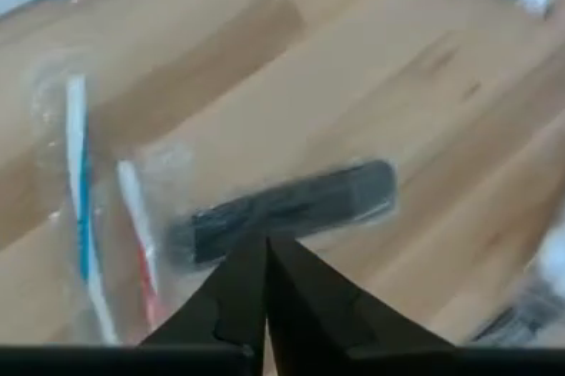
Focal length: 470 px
Query: Which edge of the image, right or left, is the toothbrushes at pixel x=86, y=213 closer to than the gripper is?
Result: left
Query: To list the dark tube at pixel x=283, y=209 ahead of the toothbrushes at pixel x=86, y=213 when naming things across the image from one edge to the other, which edge, right or left, do you begin at?
Result: right
